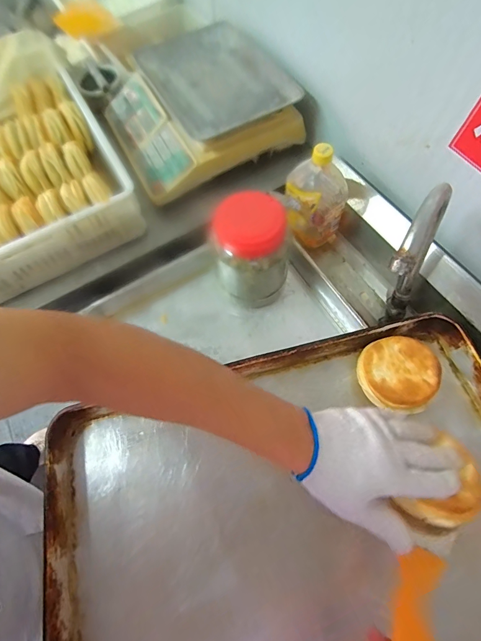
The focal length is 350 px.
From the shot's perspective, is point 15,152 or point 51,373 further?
point 15,152

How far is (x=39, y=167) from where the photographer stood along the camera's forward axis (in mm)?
631

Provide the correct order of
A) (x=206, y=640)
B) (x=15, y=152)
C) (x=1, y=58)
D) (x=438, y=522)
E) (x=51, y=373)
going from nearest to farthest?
(x=51, y=373)
(x=438, y=522)
(x=206, y=640)
(x=15, y=152)
(x=1, y=58)

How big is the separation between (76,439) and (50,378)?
29.1cm

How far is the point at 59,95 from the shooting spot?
74.6 centimetres

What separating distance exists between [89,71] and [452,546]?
46.46 inches

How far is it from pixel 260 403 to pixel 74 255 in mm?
498

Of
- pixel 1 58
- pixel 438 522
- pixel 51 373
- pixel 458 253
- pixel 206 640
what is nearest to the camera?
pixel 51 373

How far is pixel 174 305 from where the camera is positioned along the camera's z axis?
66.6 cm

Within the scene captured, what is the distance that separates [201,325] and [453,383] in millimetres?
411

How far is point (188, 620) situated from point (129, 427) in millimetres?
237

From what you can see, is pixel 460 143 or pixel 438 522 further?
pixel 460 143

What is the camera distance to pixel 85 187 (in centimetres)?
62.5

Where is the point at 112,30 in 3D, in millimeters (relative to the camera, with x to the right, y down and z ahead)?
(-366, -830, 910)

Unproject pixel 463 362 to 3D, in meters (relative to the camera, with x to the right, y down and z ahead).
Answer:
(0.326, 0.058, 0.545)

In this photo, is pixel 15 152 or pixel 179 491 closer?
pixel 179 491

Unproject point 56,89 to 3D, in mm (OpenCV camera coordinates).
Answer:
(-419, -526, 729)

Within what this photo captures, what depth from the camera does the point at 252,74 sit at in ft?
2.338

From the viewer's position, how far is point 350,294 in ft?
2.191

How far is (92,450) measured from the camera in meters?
0.526

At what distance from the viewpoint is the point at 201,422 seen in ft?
1.165

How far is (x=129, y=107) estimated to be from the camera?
783 mm

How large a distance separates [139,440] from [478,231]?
0.596 m
